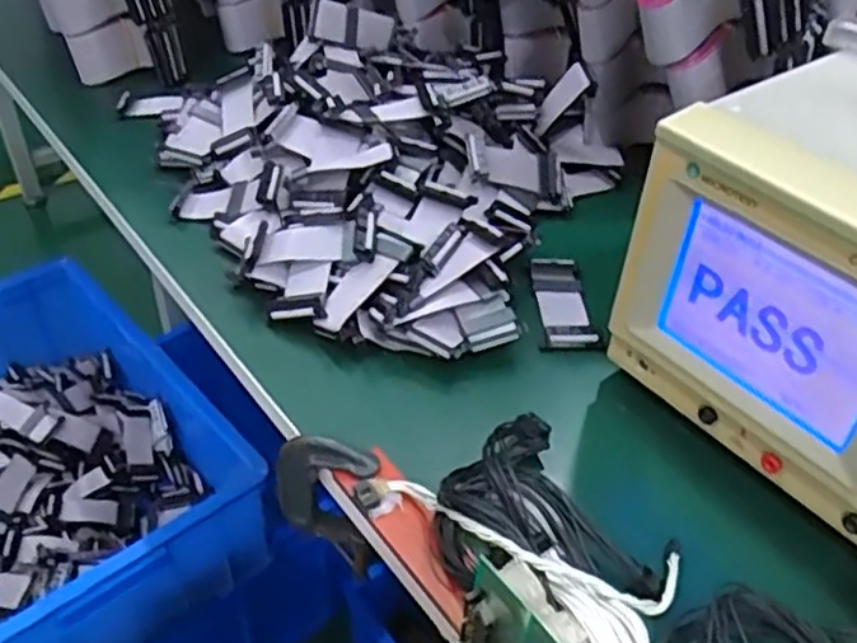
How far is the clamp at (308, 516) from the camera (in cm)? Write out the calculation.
Edges: (357, 449), (357, 573)
Real size ≈ 7.5 cm
Apparent size = 573 − 449 = 124 px
Focal length ≈ 810 px
Distance from the camera = focal length × real size ÷ apparent size = 810 × 7.5 ÷ 124 = 49.0 cm
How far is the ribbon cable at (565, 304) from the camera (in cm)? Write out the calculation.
Edges: (554, 258), (574, 348)
Real size ≈ 6.6 cm
Apparent size = √((574 − 554)² + (348 − 258)²) = 92 px
Distance from the camera = focal length × real size ÷ apparent size = 810 × 6.6 ÷ 92 = 58.1 cm
